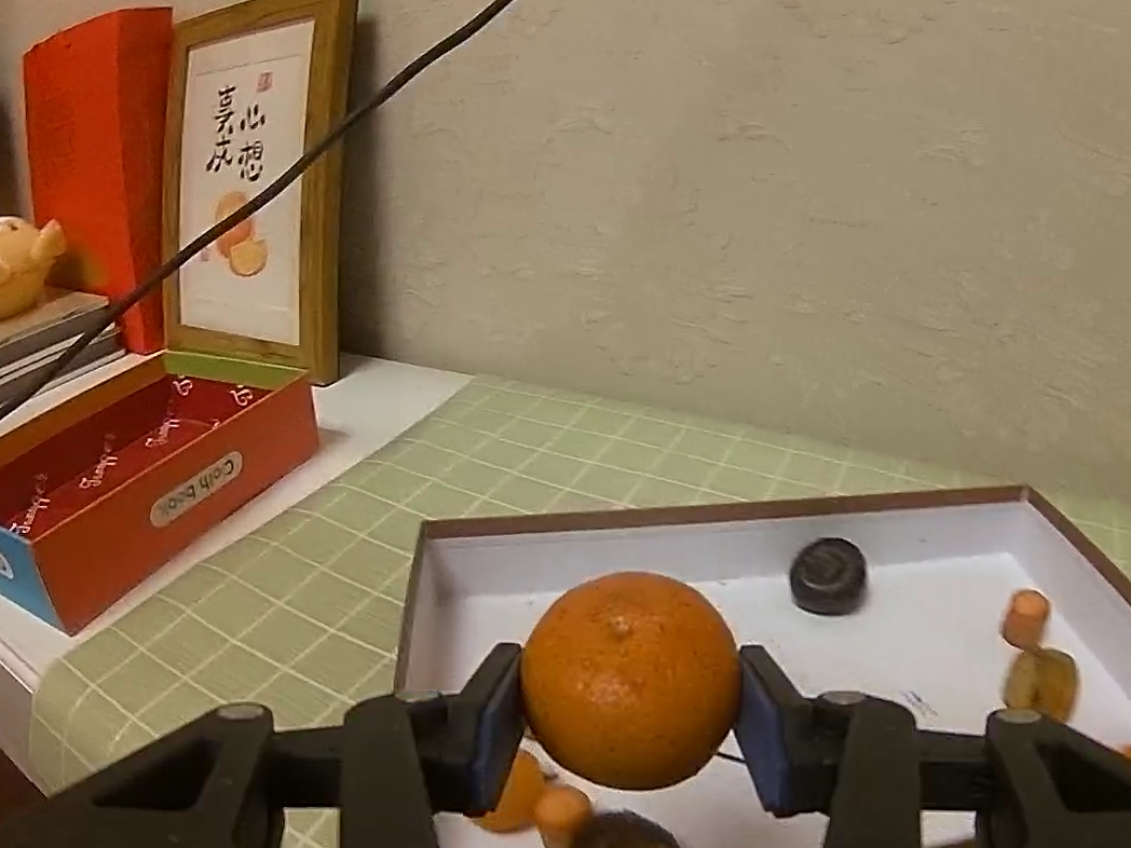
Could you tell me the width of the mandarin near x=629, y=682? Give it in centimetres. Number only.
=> 3.7
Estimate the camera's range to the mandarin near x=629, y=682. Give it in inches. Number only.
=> 4.9
